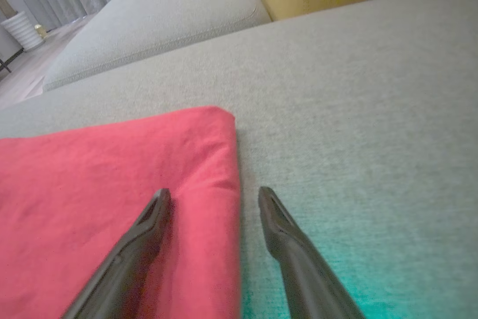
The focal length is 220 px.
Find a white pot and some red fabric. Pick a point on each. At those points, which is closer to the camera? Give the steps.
White pot: at (18, 25), depth ~ 244.4 cm
Red fabric: at (38, 198), depth ~ 10.5 cm
Depths: 10.5 < 244.4
Closer: red fabric
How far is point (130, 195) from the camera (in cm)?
10.6
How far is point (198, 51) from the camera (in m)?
0.247
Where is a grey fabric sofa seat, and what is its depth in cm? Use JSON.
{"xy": [138, 28], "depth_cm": 45.9}
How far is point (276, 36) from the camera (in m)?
0.221
